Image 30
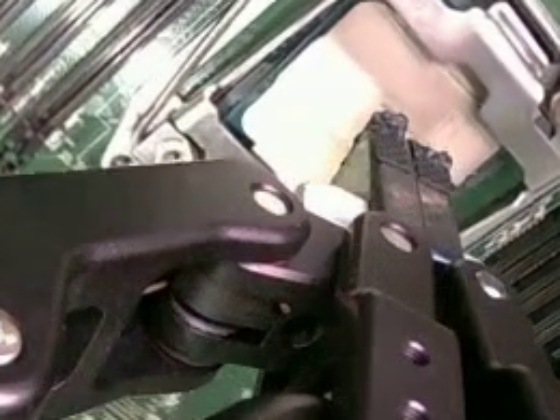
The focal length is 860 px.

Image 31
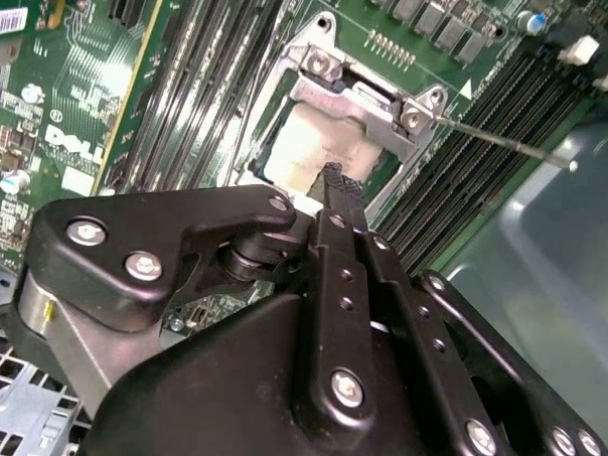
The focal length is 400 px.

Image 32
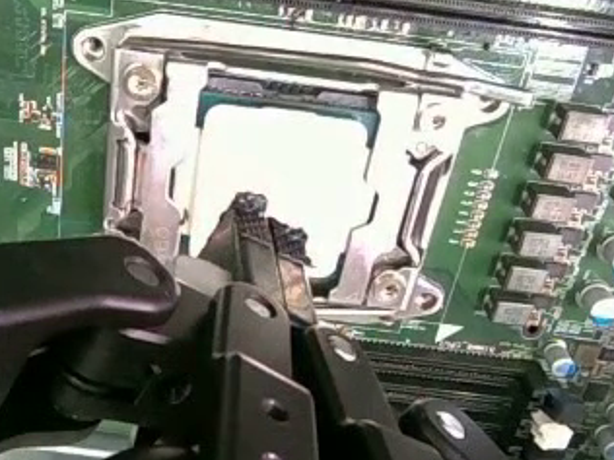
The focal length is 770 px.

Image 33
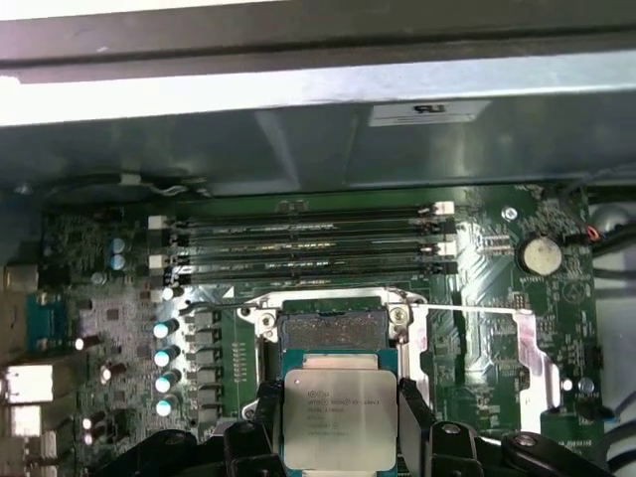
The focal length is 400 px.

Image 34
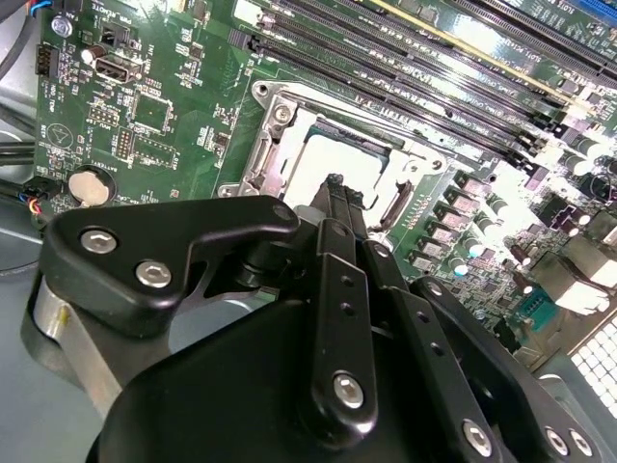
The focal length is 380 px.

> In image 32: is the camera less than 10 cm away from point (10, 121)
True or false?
False
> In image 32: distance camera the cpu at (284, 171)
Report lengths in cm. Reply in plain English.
The camera is 18.9 cm from the cpu at (284, 171).
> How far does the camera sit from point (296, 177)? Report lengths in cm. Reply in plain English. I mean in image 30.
Roughly 18.1 cm.
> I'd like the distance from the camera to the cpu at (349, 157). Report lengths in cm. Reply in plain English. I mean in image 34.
Estimated at 18.5 cm.
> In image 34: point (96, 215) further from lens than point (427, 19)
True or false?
False
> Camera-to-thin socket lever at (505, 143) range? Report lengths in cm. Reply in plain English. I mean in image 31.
It's 12.8 cm away.
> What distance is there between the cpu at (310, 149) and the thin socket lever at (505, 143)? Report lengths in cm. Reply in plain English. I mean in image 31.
roughly 7.7 cm
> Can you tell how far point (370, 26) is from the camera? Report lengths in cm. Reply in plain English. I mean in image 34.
About 16.0 cm.
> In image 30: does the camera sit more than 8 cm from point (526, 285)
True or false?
True
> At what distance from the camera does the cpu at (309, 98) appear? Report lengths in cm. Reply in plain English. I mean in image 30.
I'd say 17.2 cm.
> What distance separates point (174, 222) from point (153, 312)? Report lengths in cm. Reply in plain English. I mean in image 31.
2.2 cm
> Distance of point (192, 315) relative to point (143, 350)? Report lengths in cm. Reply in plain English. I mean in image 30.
Straight line: 0.8 cm.
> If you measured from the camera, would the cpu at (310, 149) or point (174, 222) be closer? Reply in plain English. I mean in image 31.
Closer: point (174, 222)
